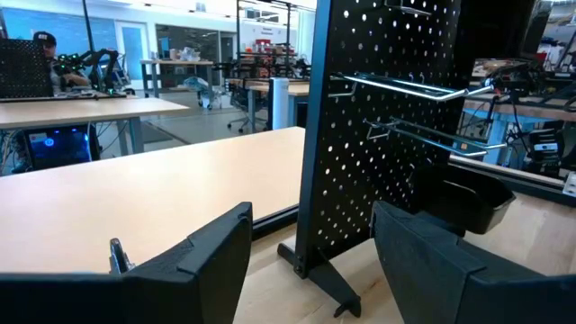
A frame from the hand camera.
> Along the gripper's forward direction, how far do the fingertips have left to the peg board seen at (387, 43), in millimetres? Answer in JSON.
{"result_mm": 232}
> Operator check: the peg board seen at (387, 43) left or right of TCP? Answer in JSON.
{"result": "right"}
